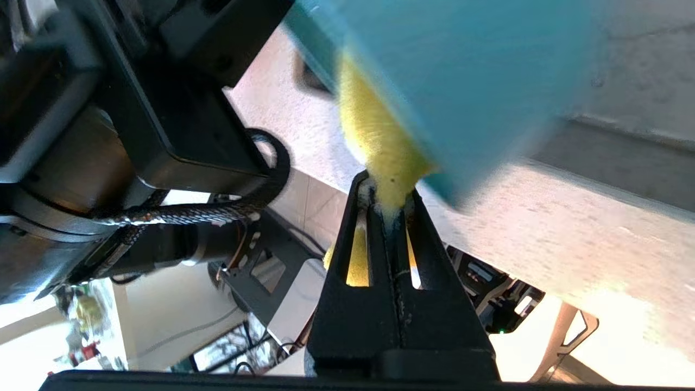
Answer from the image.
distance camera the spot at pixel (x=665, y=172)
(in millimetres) approximately 303mm
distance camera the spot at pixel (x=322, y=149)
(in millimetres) approximately 417mm
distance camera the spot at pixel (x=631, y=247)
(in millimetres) approximately 253mm
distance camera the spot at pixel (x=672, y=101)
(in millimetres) approximately 368mm
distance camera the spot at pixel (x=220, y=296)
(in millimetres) approximately 1939mm
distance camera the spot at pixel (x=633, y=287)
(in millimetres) approximately 259mm
